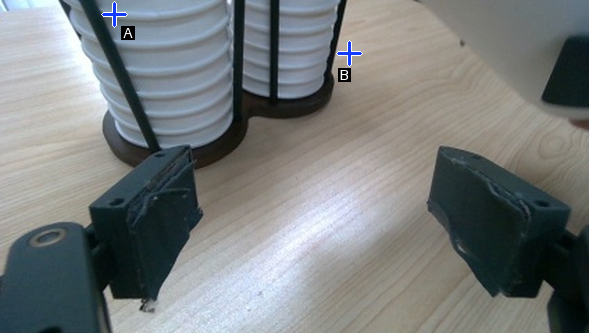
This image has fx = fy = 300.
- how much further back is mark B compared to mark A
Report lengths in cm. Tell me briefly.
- 22.0 cm farther.
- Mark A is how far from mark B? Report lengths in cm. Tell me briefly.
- It comes to 27.3 cm.
